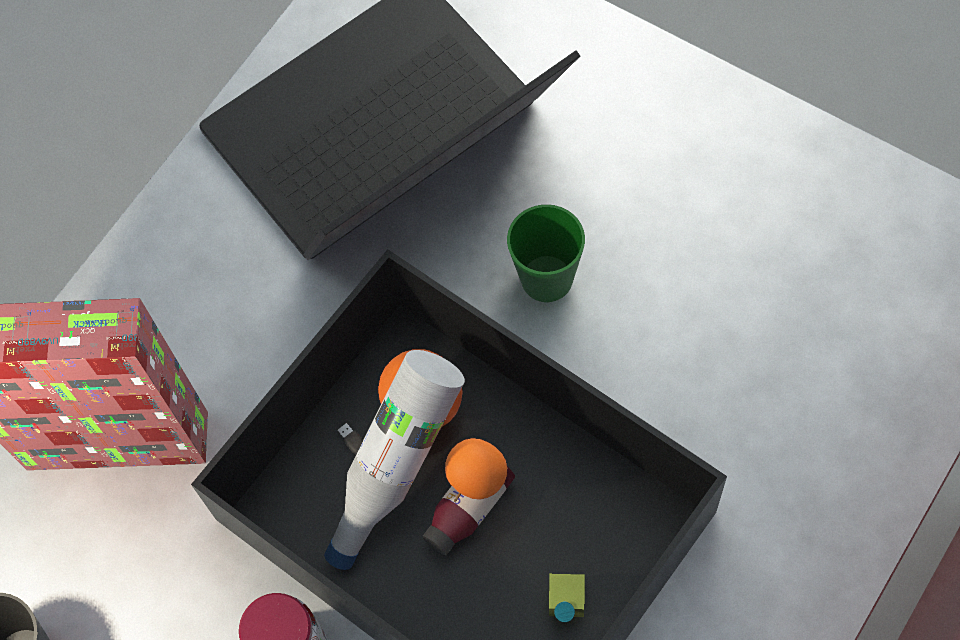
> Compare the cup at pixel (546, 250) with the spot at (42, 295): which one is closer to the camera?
cup at pixel (546, 250)
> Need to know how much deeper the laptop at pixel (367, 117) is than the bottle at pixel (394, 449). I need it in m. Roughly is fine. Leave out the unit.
0.3
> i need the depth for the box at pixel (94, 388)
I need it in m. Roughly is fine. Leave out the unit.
1.5
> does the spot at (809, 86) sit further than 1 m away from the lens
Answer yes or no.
yes
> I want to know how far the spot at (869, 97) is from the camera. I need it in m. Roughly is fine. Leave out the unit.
2.8
